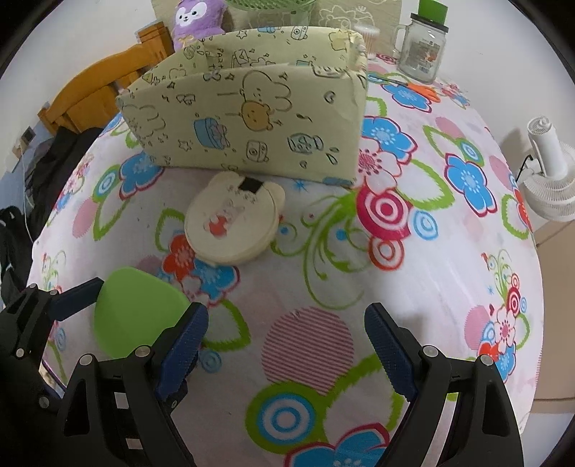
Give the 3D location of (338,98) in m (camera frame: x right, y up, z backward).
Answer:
(0.028, 0.079, -0.097)

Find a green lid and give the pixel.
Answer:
(432, 12)

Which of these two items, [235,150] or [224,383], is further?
[235,150]

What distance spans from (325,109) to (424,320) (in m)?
0.151

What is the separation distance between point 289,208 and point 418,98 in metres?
0.289

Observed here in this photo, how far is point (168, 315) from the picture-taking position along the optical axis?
0.115 m

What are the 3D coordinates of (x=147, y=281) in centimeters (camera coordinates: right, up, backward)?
(-9.1, -2.4, -12.4)

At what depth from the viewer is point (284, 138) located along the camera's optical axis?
0.133m

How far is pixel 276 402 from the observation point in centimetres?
11.5

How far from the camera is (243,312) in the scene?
0.140m

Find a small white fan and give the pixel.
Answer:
(550, 172)

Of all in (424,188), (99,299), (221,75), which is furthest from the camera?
(424,188)

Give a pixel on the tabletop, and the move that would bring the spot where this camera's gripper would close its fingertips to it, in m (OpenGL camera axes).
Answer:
[449, 287], offset (0.124, 0.004, -0.005)

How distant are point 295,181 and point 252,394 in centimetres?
16.3

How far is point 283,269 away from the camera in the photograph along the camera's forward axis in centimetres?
15.0

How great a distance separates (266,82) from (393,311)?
0.162m

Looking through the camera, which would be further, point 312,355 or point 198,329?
point 312,355

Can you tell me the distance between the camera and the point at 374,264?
5.78 inches

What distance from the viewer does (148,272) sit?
15.5 centimetres

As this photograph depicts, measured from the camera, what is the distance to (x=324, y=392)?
11.6cm
